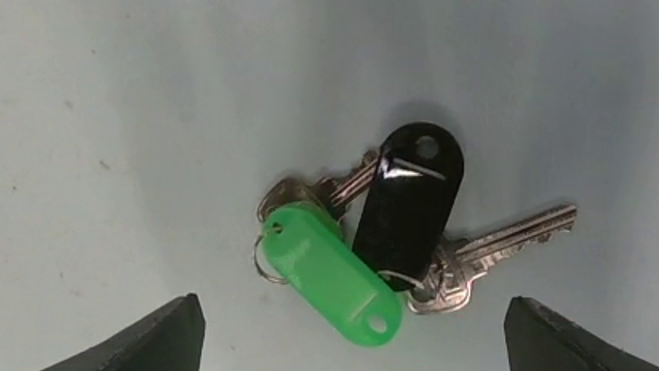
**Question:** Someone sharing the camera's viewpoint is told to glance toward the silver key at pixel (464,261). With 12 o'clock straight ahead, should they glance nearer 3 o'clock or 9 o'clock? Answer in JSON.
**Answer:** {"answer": "3 o'clock"}

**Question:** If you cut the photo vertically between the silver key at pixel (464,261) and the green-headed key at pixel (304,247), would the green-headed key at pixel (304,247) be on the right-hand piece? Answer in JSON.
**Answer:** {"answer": "no"}

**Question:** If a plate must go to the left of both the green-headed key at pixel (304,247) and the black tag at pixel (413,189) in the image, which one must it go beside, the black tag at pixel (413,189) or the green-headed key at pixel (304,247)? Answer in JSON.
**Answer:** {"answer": "the green-headed key"}

